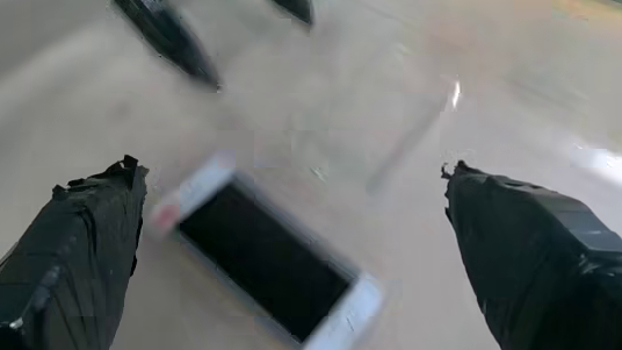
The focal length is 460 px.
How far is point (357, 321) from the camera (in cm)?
20.8
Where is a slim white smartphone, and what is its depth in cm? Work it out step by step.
Location: (317, 299)
Endpoints: (190, 178), (353, 344)
Size in pixels = sqrt((353 - 190)**2 + (344 - 178)**2) = 233 px
True size ~ 11.5 cm
Depth = focal length * true size / size in pixels = 460 * 11.5 / 233 = 22.7 cm
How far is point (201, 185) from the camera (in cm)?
24.9
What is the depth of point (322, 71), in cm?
31.4
